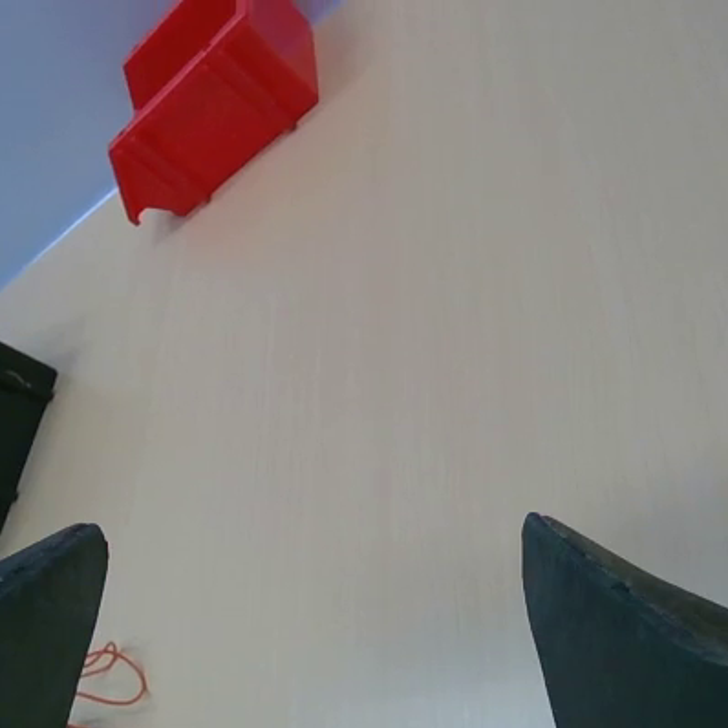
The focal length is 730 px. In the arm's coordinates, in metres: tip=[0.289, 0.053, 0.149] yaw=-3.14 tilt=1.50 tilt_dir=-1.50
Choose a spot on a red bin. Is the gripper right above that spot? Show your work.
Red bin: pixel (220, 77)
Going straight down, the gripper lands at: (589, 675)
Error right in the image ≈ -0.127 m
Error up in the image ≈ 0.390 m
Image right, in the arm's axes = (cos(yaw), sin(yaw)) = (cos(-3.14), sin(-3.14)) = (-1.000, -0.002)
Image up, in the arm's axes = (-sin(yaw), cos(yaw)) = (0.002, -1.000)
Move = error right × image right + error up × image up = -0.127 × (-1.000, -0.002) + 0.390 × (0.002, -1.000) = (0.128, -0.390) m
Goal = tip + move = (0.289, 0.053) + (0.128, -0.390) = (0.417, -0.337) m
Distance to move = √(0.128² + (-0.390)²) = 0.410 m
Lined up (within 0.02 m)? 0.410 ≥ 0.02, so no
